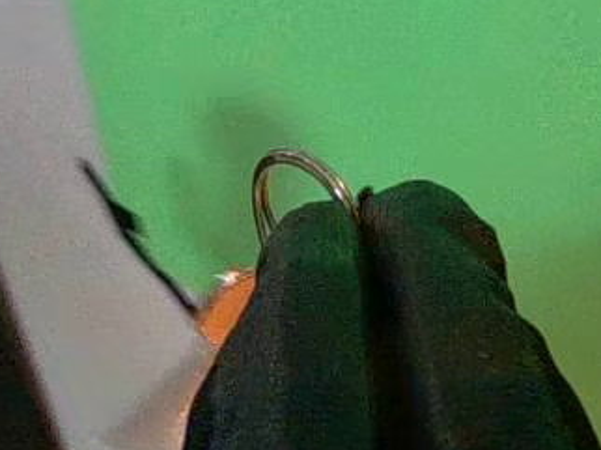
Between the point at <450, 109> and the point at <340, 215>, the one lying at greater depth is the point at <450, 109>.
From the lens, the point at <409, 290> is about 7.3 centimetres away.
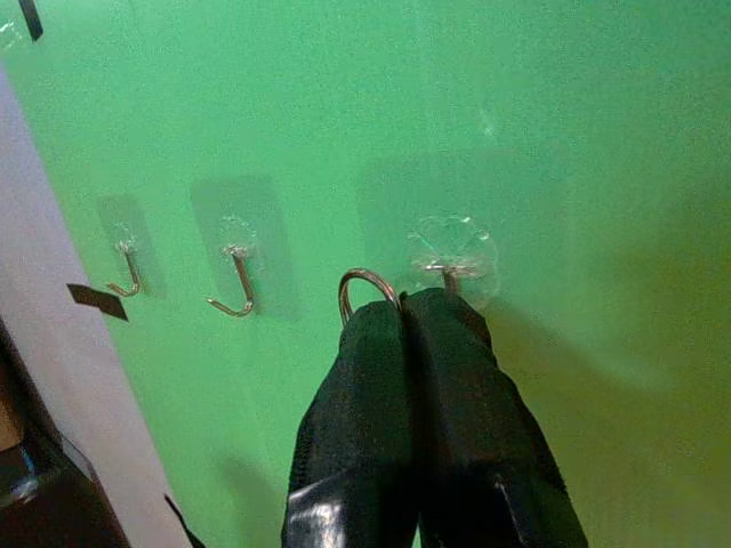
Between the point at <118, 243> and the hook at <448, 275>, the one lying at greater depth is the point at <118, 243>.
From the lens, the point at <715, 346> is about 8.1 centimetres away.
